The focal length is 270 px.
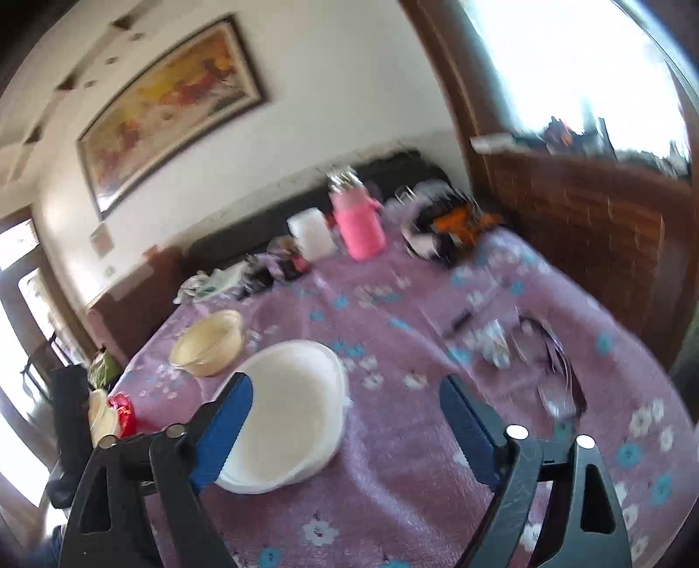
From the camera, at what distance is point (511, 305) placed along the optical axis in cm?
27.8

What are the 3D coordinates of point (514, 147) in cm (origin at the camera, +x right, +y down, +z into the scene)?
(74.5, -67.2, 85.9)

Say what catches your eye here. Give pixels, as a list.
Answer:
- cream dish (100,412)

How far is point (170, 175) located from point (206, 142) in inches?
15.98

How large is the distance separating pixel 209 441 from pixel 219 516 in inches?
7.69

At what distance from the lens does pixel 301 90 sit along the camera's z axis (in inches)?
55.40

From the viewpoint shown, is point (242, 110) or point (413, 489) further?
point (242, 110)

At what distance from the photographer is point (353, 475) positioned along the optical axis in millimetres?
184

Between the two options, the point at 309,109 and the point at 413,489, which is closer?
the point at 413,489

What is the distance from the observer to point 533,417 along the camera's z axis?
0.540 feet

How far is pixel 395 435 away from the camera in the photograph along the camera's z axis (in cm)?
20.5

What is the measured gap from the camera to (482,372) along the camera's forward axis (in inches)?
8.82

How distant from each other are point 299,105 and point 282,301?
5.447ft

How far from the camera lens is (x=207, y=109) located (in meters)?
1.391

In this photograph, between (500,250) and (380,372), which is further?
(500,250)

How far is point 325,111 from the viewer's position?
4.916ft

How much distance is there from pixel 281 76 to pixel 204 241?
1.326 m

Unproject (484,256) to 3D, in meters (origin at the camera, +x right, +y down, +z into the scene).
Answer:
(0.224, -0.071, 0.385)
